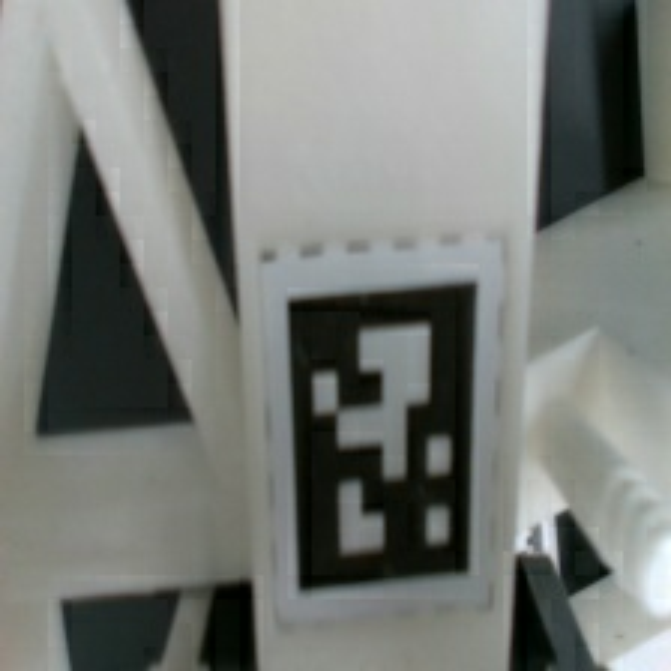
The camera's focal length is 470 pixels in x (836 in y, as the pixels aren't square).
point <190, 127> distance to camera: 18.7 centimetres
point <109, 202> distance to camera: 18.8 centimetres
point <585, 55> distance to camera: 20.1 centimetres
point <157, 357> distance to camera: 19.9 centimetres
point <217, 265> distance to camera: 19.7 centimetres
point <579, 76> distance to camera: 20.2 centimetres
